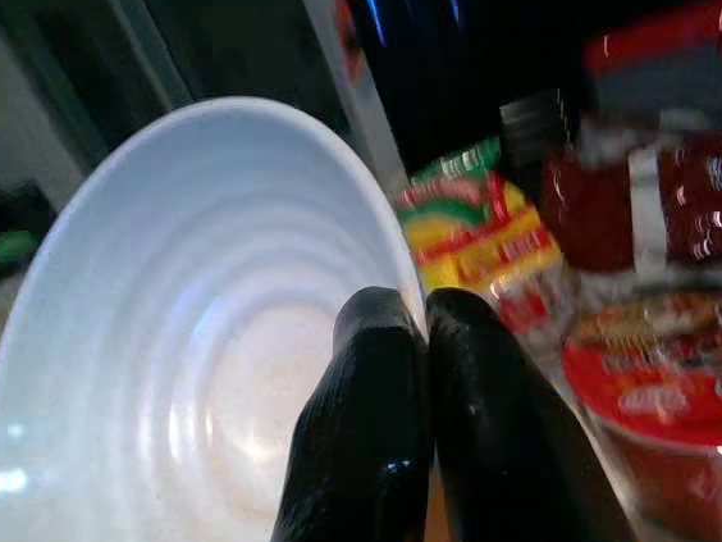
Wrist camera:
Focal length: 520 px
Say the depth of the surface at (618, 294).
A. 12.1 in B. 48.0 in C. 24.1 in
A

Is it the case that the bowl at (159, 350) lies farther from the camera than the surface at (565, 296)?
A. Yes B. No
B

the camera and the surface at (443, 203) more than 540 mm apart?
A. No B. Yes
A

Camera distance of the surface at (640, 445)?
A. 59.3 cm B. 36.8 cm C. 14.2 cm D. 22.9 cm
D

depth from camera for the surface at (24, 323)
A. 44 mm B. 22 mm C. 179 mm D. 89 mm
C

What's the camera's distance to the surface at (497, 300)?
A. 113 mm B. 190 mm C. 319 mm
C

